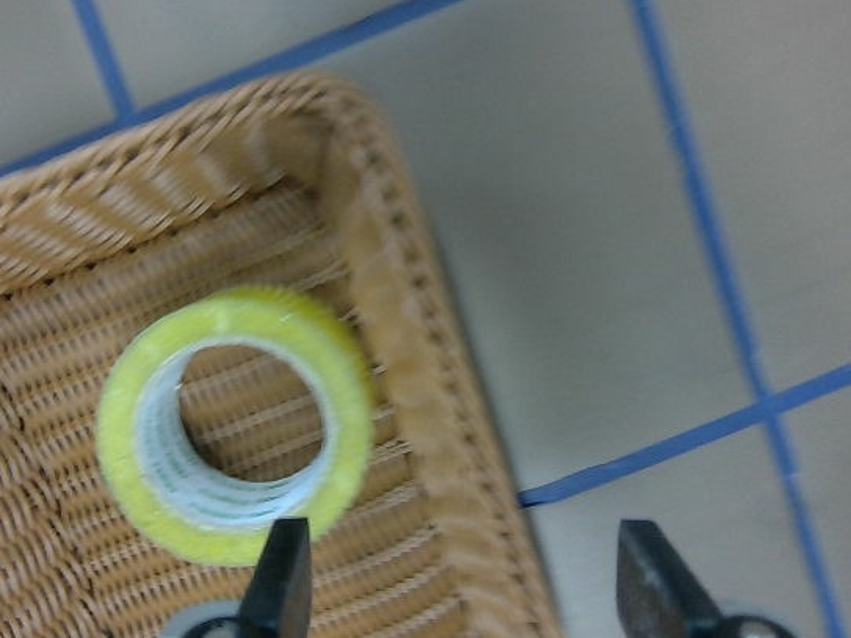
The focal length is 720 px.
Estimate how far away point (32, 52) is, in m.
0.369
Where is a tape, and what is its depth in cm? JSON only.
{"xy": [207, 516], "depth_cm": 32.4}
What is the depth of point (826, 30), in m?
0.370
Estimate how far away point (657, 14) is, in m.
0.370
